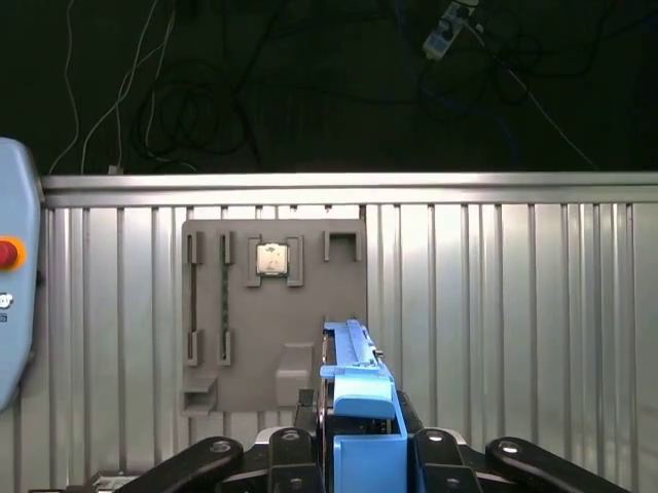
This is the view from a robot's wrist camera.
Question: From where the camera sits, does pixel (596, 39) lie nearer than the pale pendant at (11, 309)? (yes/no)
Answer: no

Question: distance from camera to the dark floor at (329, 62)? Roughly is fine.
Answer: 1.30 m

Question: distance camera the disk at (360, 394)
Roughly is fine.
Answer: 0.13 m

